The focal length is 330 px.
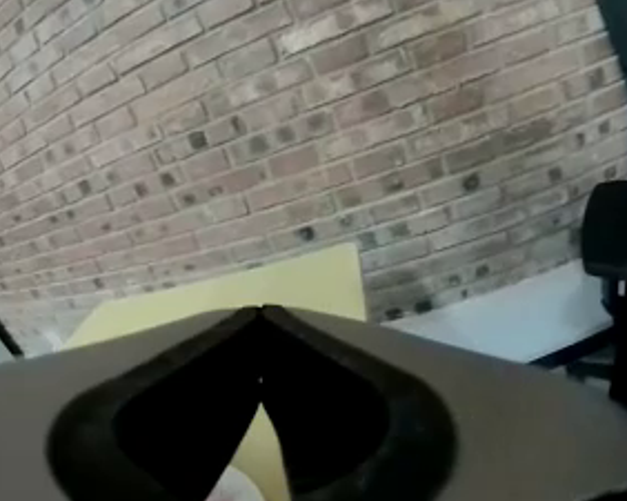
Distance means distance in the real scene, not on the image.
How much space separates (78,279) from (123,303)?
1.449 ft

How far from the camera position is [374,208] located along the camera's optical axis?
75.0 centimetres

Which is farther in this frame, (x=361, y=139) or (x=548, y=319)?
(x=548, y=319)

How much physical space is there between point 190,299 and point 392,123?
1.705ft

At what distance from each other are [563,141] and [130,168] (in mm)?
1010

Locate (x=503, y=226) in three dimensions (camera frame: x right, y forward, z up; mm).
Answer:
(444, 764, 37)

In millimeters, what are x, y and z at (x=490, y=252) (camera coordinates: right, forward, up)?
(426, 806, -22)

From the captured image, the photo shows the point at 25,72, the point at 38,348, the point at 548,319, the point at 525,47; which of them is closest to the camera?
the point at 525,47

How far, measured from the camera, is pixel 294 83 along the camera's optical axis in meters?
0.602

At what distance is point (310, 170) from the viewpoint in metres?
0.706

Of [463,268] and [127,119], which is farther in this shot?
[463,268]

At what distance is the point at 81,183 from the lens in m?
0.760

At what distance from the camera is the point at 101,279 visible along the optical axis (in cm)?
94.6

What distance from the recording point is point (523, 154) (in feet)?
2.187

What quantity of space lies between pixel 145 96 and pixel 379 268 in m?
0.681

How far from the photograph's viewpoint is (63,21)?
517mm

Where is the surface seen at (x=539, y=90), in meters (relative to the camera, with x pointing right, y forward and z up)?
(0.481, 0.588, 0.292)

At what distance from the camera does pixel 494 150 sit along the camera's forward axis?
2.178ft

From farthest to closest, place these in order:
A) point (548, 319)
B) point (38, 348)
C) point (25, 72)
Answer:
1. point (38, 348)
2. point (548, 319)
3. point (25, 72)

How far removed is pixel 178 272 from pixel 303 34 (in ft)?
2.255

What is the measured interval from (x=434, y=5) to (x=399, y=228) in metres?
0.476

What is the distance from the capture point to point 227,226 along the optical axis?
0.798 metres

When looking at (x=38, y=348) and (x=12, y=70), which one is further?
(x=38, y=348)
